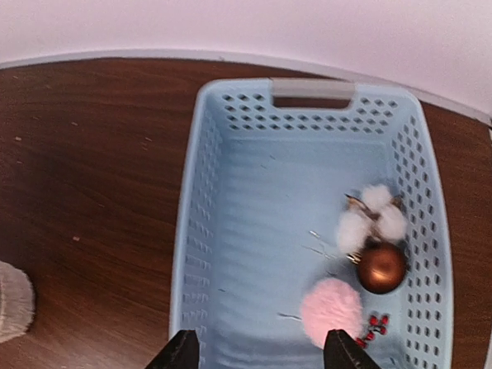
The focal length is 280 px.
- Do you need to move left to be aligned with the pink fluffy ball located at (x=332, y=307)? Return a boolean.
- false
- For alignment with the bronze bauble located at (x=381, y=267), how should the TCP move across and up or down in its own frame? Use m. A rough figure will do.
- 0.11 metres right / 0.06 metres down
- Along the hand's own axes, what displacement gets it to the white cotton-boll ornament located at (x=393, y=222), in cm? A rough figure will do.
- 12 centimetres right / 3 centimetres down / 15 centimetres forward
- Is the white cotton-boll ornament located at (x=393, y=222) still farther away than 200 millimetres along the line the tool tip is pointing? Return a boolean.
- false
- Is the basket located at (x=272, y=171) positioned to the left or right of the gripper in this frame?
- right
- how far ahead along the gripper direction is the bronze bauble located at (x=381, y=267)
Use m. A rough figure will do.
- approximately 0.12 metres
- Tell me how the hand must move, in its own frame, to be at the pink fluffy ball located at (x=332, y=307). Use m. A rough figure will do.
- 0.06 metres right / 0.08 metres down / 0.10 metres forward
